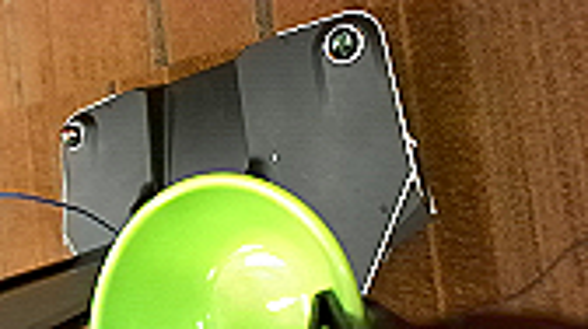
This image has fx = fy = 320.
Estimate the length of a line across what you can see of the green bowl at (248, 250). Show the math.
Actual size ≈ 10.1 cm
Endpoints: (110, 250), (341, 250)
Size in pixels = 341 - 110 = 231 px
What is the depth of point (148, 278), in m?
0.149
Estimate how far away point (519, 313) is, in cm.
60.7
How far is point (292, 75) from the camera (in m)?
0.476
